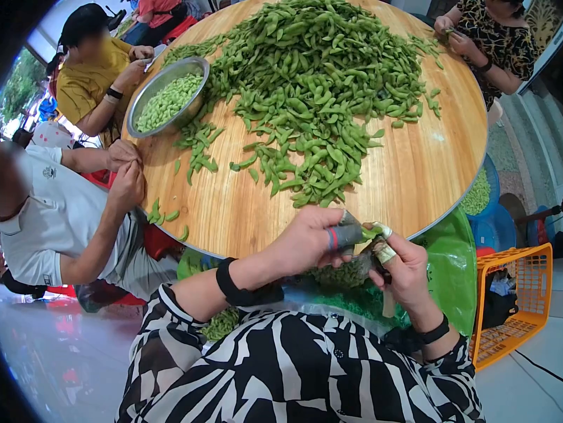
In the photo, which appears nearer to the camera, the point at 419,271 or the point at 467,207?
the point at 419,271

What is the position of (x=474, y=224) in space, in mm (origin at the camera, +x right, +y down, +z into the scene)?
(966, 54, 760)

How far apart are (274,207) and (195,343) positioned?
254 mm

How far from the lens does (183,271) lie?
510 mm

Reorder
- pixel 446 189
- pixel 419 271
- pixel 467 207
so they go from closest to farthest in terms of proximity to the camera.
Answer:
pixel 419 271 < pixel 446 189 < pixel 467 207

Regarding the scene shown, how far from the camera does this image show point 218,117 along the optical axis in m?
0.446

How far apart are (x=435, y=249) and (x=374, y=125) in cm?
34.0

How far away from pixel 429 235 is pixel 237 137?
51.5cm

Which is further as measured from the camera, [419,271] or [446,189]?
[446,189]

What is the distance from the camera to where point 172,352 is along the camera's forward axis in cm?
18.6

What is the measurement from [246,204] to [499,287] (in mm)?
799

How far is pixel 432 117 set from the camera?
1.196 feet

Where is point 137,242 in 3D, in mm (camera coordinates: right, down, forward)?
(-540, 108, 666)

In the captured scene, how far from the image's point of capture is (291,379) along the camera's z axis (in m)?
0.159

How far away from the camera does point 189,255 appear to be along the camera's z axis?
532mm

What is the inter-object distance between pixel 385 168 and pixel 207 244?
0.357 metres

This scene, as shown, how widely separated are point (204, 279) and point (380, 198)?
0.310 m

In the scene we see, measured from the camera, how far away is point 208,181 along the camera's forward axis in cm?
41.1

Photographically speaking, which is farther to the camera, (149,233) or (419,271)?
(149,233)

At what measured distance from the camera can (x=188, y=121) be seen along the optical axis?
433 millimetres

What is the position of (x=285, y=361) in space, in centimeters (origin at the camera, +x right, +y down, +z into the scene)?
(0.0, 15.0, 17.9)

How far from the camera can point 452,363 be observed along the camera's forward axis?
198 millimetres

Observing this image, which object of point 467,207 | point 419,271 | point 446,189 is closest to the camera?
point 419,271
